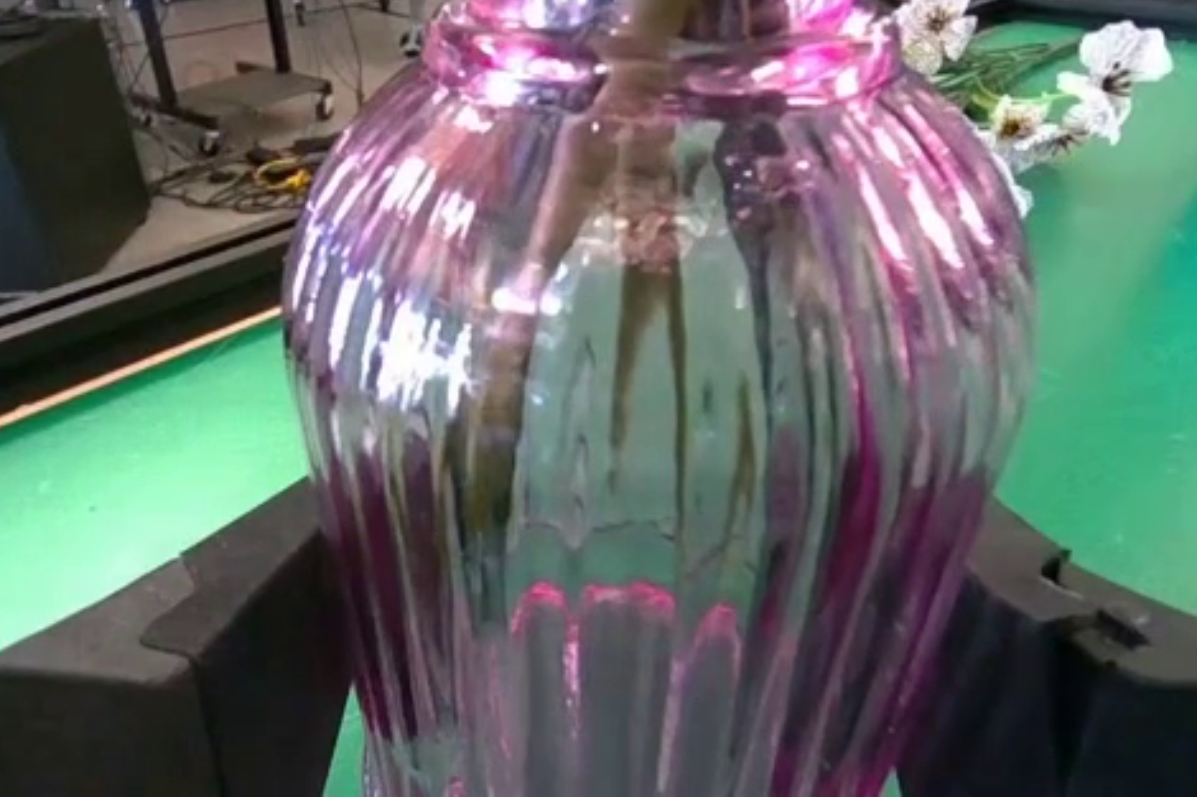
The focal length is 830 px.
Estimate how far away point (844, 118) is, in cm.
6.2
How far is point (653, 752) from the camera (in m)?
0.071
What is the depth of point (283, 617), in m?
0.073
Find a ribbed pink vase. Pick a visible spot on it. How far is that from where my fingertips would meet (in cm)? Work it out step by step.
Where the fingertips would meet: at (595, 490), depth ≈ 11.0 cm
Ribbed pink vase: at (660, 291), depth ≈ 5.8 cm
Forward = object depth - fingertip depth = 5.8 - 11.0 = -5.2 cm
Right of the fingertips ≈ 0.0 cm
Down from the fingertips ≈ -2.3 cm
Straight-line distance = sqrt(forward^2 + right^2 + down^2) = sqrt((-5.2)^2 + 0.0^2 + (-2.3)^2) = 5.7 cm
